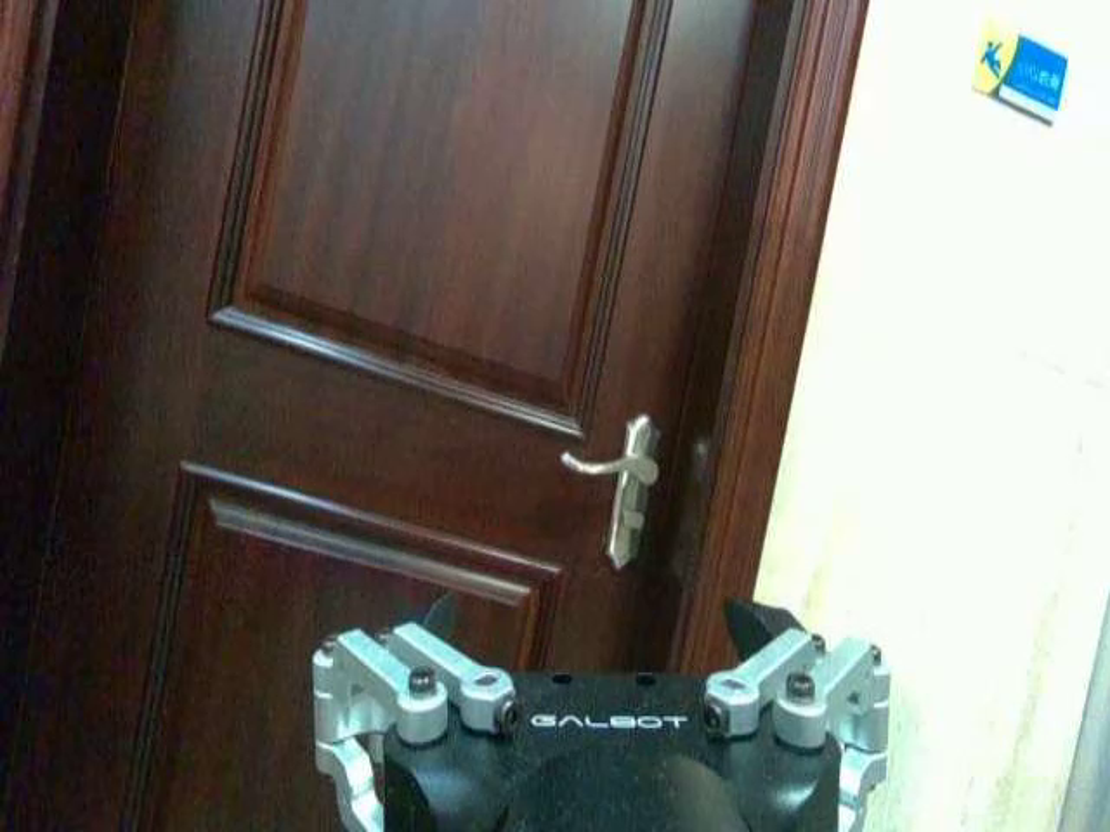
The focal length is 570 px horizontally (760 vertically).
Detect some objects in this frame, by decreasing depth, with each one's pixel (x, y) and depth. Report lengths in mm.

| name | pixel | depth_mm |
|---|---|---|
| blue yellow sign | [1015, 68] | 675 |
| brown wooden door | [368, 269] | 651 |

